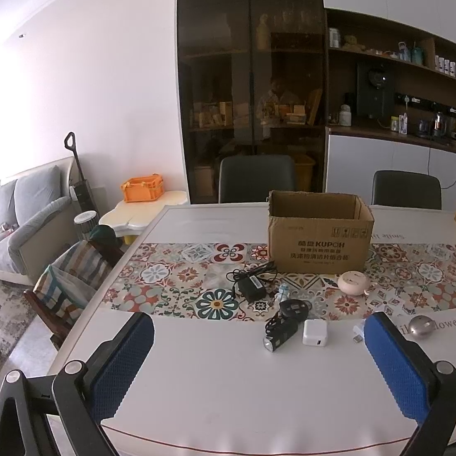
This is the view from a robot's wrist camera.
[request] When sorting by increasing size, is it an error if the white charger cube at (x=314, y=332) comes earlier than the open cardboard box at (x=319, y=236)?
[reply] No.
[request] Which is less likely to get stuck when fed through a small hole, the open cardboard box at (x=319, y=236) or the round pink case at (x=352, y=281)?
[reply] The round pink case.
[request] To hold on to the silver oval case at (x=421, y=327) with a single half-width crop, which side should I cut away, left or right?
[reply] Left.
